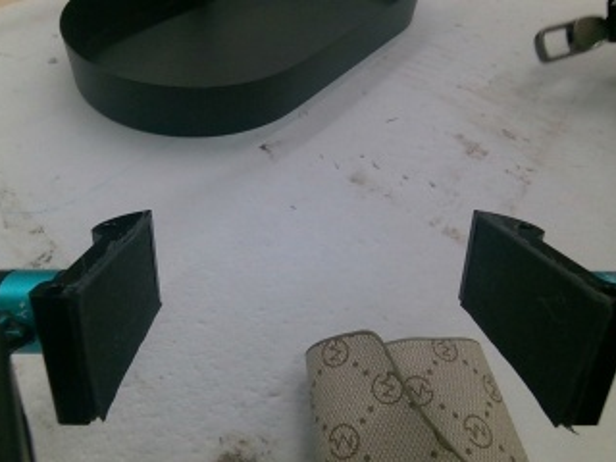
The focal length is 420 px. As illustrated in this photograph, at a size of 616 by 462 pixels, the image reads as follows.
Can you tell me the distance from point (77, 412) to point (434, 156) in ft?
0.70

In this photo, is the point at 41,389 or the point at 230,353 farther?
the point at 230,353

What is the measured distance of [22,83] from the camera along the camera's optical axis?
0.23 meters

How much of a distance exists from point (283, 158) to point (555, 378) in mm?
165

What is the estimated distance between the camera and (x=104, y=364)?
0.07 metres

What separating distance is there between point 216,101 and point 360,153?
3.21 inches

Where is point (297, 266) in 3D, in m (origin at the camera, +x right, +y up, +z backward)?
(-0.005, -0.015, -0.175)

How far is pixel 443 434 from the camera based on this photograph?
11.1 cm

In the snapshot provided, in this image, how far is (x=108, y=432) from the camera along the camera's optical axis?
12.4 centimetres

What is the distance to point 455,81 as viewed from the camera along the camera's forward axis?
0.30m

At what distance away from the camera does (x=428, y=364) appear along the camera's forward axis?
0.13m

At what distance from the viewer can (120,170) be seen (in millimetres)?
198

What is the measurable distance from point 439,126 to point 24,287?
9.41 inches

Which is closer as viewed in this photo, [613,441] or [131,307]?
[131,307]

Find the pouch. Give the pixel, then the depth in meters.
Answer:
(414,399), 0.114 meters

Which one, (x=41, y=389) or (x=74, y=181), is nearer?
(x=41, y=389)

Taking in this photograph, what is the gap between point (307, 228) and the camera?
0.624 ft

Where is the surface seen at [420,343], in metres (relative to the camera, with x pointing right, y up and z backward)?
(0.034, -0.035, -0.131)
